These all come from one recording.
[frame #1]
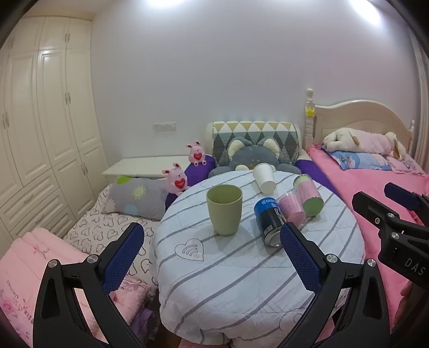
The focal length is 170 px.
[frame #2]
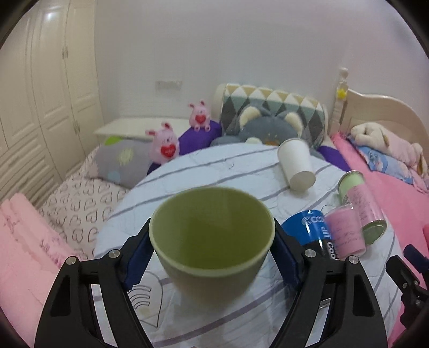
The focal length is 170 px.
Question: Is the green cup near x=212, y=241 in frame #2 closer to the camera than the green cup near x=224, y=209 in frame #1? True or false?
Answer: true

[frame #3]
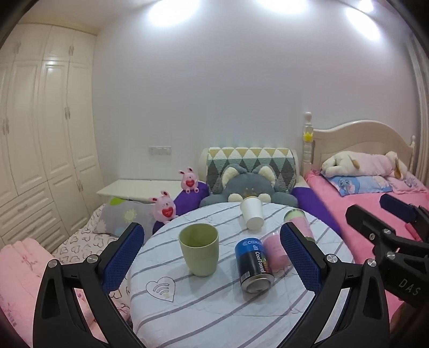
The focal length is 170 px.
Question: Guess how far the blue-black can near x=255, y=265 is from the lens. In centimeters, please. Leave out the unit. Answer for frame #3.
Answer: 26.6

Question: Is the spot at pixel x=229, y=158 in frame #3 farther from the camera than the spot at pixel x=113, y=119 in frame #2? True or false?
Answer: false

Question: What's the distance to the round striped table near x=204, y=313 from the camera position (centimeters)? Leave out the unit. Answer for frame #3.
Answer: 22.0

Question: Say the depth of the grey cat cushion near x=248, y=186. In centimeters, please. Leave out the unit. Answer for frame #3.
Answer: 103.9

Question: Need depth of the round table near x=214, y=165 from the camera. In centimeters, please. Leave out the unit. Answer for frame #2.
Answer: 33.6

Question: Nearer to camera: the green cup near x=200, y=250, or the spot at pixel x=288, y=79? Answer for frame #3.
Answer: green cup near x=200, y=250

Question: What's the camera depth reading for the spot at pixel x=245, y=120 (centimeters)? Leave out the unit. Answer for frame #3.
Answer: 124.0

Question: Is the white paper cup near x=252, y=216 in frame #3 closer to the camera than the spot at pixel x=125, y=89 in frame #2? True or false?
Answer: true

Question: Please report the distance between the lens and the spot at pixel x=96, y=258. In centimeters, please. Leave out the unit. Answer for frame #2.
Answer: 16.4

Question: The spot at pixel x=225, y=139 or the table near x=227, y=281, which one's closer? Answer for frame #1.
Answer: table near x=227, y=281

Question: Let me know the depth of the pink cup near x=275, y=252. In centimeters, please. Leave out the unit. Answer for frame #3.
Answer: 30.5

